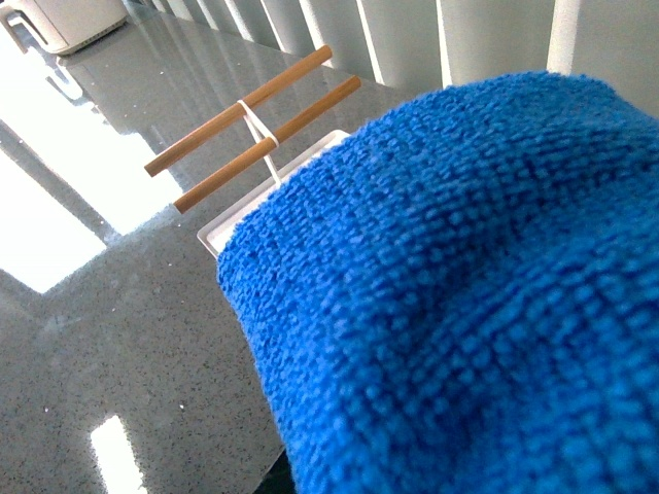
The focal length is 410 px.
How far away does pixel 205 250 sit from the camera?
513mm

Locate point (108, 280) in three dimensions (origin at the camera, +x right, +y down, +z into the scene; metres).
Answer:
(-0.287, 0.037, 0.529)

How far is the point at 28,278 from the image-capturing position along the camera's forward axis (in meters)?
0.58

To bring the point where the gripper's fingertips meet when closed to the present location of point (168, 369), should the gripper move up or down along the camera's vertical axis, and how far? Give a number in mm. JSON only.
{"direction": "down", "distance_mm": 97}

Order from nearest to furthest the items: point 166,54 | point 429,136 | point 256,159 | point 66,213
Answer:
point 429,136
point 256,159
point 66,213
point 166,54

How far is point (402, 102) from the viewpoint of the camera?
602 millimetres

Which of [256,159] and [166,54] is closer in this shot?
[256,159]

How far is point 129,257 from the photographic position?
0.55m

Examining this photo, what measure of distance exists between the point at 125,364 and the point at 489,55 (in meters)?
0.55

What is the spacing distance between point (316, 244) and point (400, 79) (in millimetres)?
606

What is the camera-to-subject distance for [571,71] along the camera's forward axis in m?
0.40

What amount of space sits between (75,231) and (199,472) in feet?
1.51

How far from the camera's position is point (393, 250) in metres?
0.06

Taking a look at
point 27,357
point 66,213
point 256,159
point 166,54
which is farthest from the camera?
point 166,54

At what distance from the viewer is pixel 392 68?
1.980 feet

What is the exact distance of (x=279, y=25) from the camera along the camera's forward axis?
0.75 metres

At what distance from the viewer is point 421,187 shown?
0.224ft

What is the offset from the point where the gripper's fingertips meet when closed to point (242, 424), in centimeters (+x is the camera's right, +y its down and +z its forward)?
(-8.4, 12.7, 25.3)

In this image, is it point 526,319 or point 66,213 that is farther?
point 66,213

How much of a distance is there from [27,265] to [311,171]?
691 millimetres

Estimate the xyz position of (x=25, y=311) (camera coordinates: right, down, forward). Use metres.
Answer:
(-0.404, 0.079, 0.539)

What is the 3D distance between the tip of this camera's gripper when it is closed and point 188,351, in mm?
363

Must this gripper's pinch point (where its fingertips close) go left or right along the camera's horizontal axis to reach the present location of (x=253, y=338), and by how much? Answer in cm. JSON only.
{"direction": "left", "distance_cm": 2.2}

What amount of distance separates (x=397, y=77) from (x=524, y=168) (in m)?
0.60

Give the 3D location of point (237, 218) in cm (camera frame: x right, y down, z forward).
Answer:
(-12.0, -4.3, 53.1)

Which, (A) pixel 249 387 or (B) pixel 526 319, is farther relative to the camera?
(A) pixel 249 387

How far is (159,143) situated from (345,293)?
30.07 inches
